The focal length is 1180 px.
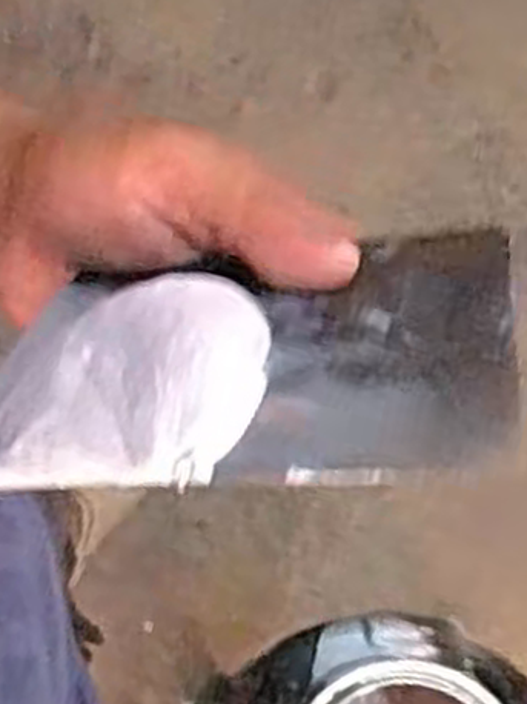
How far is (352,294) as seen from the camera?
0.30 meters

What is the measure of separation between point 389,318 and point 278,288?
0.116 feet

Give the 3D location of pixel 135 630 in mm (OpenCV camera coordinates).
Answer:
(-149, 327, 1403)

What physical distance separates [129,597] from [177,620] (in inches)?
2.50

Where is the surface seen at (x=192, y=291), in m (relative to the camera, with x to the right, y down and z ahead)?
(-0.017, -0.015, 0.291)

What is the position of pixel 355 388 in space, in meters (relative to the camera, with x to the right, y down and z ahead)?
(0.021, 0.008, 0.268)

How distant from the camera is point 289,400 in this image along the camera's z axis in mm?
269

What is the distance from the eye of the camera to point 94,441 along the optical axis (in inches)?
10.39

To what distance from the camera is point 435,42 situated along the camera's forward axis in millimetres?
1781

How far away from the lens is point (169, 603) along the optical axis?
1.42 m

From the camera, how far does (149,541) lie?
144.8 cm

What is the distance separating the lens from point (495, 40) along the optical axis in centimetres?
176.6

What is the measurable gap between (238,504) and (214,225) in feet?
3.81

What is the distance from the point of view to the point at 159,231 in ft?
1.05

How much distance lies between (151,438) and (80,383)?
1.05 inches

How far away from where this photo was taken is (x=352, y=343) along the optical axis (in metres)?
0.28
